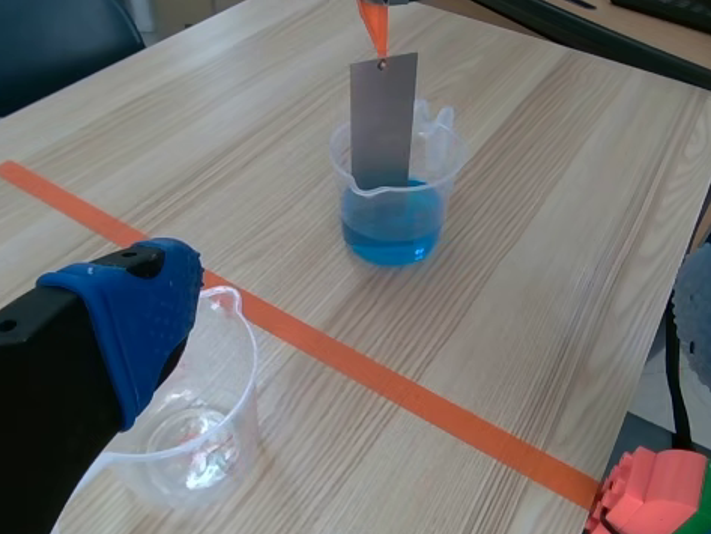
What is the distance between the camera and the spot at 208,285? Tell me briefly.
Depth: 428 mm.
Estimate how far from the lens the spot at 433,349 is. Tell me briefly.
It's about 392 mm away.
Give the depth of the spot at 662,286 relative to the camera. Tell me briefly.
440 mm from the camera.
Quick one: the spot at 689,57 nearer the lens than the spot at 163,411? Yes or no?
no
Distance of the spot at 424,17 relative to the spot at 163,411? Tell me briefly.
626 mm or so.
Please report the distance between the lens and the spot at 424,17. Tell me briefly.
774 mm.
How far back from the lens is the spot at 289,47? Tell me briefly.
Approximately 697 mm.
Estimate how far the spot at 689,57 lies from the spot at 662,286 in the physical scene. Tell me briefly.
Roughly 441 mm.
